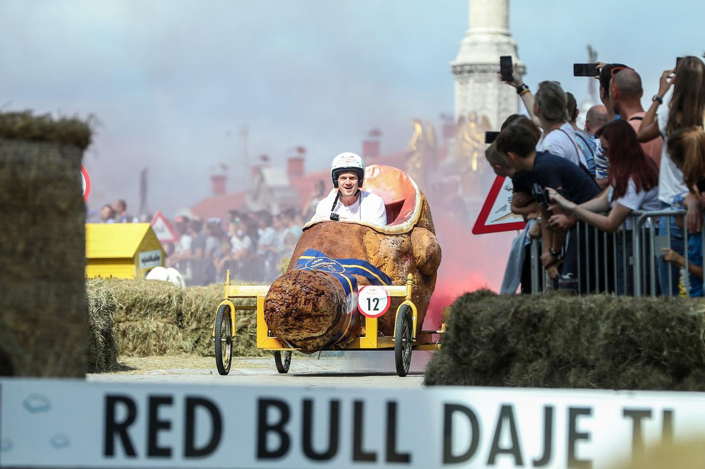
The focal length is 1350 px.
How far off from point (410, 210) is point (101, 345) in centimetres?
316

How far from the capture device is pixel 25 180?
559 cm

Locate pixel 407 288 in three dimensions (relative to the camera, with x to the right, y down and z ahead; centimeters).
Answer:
(47, 46, 1148)

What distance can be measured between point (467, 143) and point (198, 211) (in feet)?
48.6

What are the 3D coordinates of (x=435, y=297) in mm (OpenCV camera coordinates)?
(1041, 795, 16921)

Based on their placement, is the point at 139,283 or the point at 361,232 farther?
the point at 139,283

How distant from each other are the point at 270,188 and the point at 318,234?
180 feet

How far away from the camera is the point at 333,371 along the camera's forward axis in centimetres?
1302

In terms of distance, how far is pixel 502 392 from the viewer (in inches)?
215

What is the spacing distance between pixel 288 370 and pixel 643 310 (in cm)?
586

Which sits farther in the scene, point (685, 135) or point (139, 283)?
point (139, 283)

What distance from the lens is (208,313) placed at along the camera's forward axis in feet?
49.3

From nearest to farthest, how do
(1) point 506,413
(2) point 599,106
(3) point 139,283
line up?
(1) point 506,413, (2) point 599,106, (3) point 139,283

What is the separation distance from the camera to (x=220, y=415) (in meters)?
5.42

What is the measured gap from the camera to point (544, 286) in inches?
349

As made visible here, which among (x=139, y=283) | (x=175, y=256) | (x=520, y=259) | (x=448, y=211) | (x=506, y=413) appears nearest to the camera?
(x=506, y=413)

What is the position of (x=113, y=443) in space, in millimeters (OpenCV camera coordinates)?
(-964, 844, 5428)

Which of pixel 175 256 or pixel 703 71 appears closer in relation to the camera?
pixel 703 71

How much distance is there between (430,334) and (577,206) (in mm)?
4744

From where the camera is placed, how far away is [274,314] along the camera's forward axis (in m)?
10.6

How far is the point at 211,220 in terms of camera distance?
114ft

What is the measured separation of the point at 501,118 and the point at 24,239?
49928 mm

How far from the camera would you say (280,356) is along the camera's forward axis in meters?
12.1
